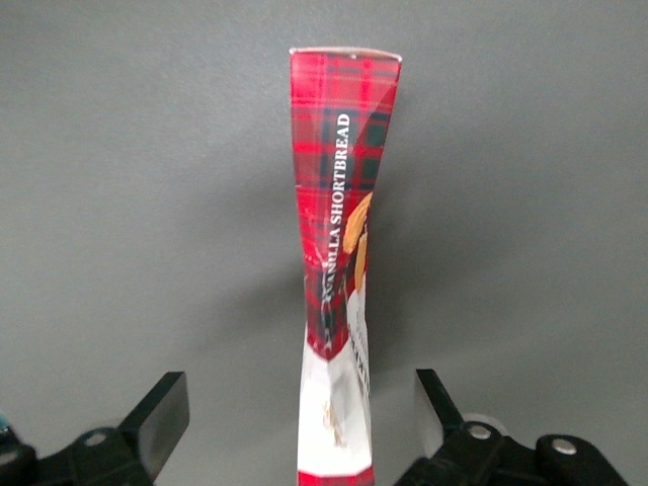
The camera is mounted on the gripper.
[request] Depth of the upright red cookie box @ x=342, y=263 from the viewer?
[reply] About 16.4 cm.
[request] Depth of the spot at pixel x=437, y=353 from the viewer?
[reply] About 30.2 cm.
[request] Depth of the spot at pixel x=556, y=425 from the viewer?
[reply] About 32.5 cm.
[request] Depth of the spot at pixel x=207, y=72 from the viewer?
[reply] About 23.7 cm.
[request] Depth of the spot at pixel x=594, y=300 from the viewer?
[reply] About 29.1 cm.
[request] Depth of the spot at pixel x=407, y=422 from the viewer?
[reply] About 32.1 cm.
